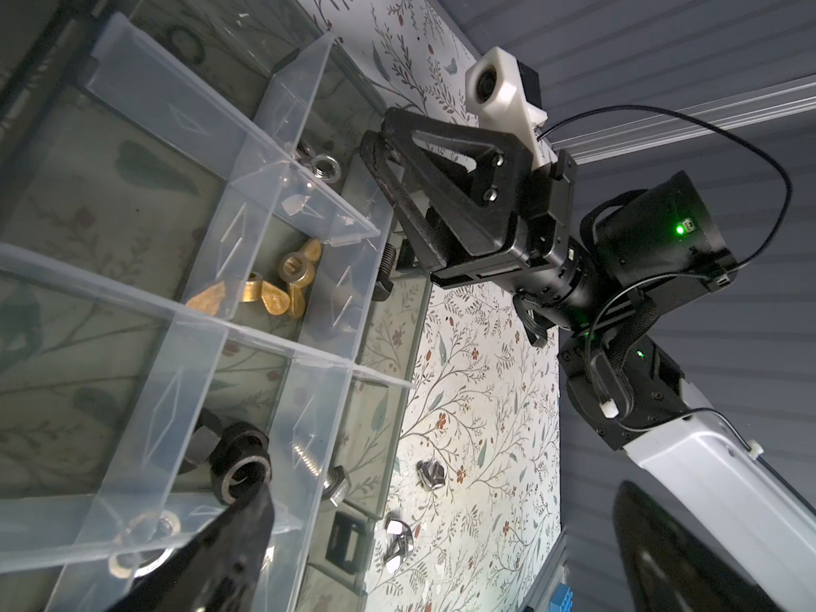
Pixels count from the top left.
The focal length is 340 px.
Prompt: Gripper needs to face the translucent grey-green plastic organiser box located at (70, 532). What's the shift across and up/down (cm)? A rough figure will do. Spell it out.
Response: Twelve centimetres left, two centimetres down

